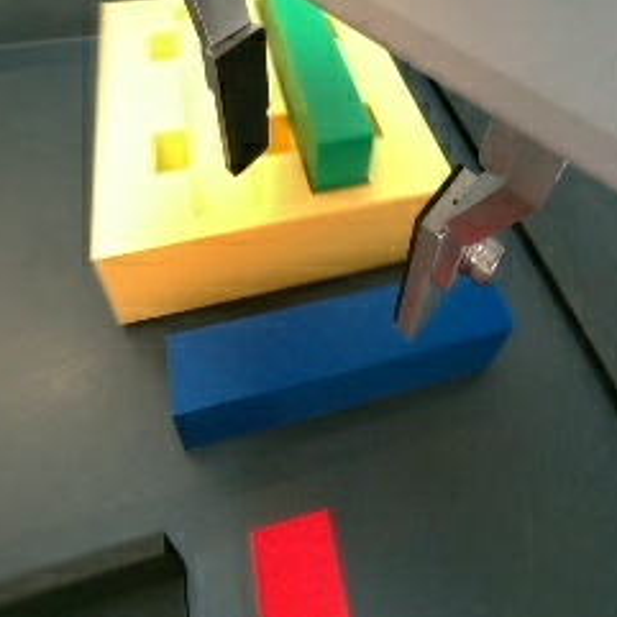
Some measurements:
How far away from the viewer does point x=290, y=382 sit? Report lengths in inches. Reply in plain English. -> The depth is 8.4 inches.
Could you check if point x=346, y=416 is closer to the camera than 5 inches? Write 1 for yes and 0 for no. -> 0
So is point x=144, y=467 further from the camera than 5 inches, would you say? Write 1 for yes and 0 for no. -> 1
